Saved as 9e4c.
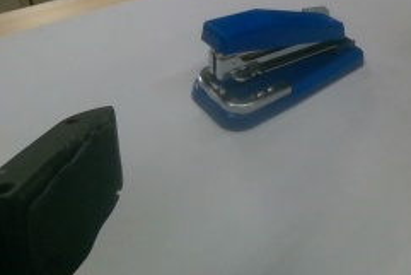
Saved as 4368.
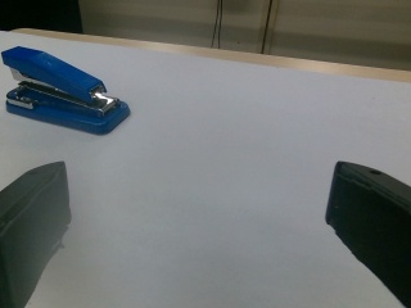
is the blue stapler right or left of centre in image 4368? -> left
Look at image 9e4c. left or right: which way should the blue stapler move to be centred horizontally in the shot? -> left
